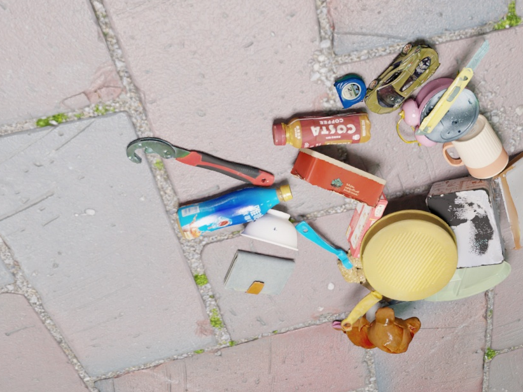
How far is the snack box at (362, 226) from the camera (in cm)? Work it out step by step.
Endpoints: (383, 193), (348, 255)
True size ≈ 14.6 cm
Size in the image = √((383 − 348)² + (255 − 193)²) = 71 px
Focal length ≈ 580 px
Depth = focal length × true size ÷ size in the image = 580 × 14.6 ÷ 71 = 119.3 cm
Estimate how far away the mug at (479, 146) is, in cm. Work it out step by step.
Endpoints: (464, 134), (497, 175)
True size ≈ 10.3 cm
Size in the image = √((497 − 464)² + (175 − 134)²) = 53 px
Depth = focal length × true size ÷ size in the image = 580 × 10.3 ÷ 53 = 112.7 cm
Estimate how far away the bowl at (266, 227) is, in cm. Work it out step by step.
Endpoints: (241, 231), (297, 247)
True size ≈ 11.5 cm
Size in the image = √((297 − 241)² + (247 − 231)²) = 58 px
Depth = focal length × true size ÷ size in the image = 580 × 11.5 ÷ 58 = 115.0 cm
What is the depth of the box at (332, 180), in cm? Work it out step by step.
Endpoints: (294, 160), (381, 196)
True size ≈ 17.7 cm
Size in the image = √((381 − 294)² + (196 − 160)²) = 94 px
Depth = focal length × true size ÷ size in the image = 580 × 17.7 ÷ 94 = 109.2 cm
